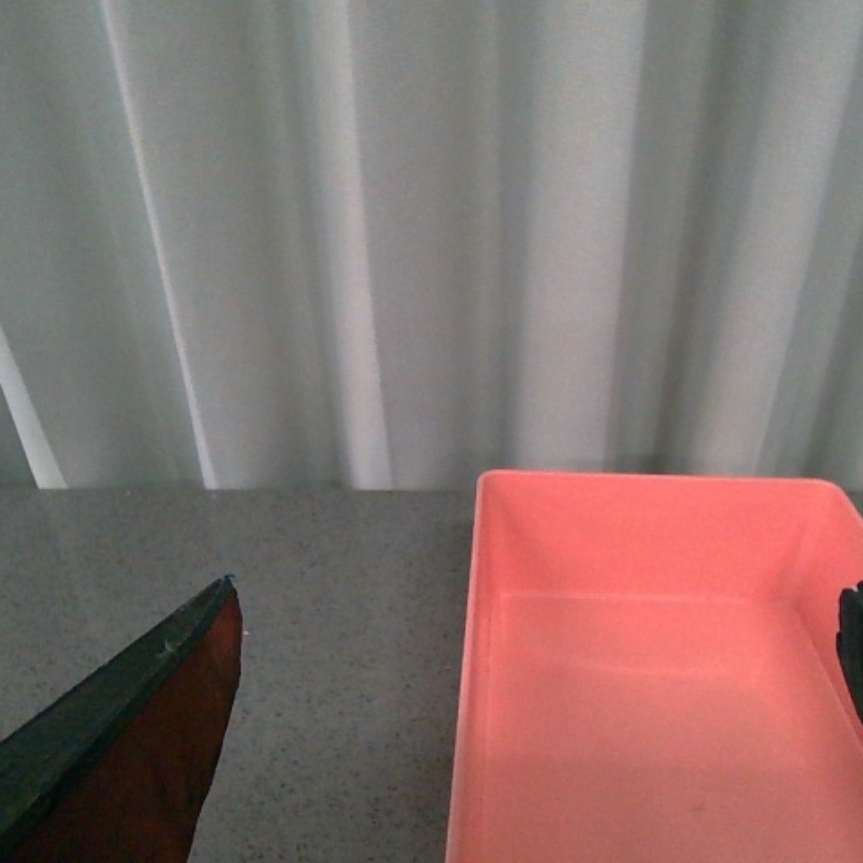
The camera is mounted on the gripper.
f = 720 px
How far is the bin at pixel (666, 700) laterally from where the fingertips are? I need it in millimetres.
right 117
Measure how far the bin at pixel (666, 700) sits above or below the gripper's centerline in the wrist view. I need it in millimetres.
down 302
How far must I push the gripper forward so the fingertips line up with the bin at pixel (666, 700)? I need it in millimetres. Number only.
236
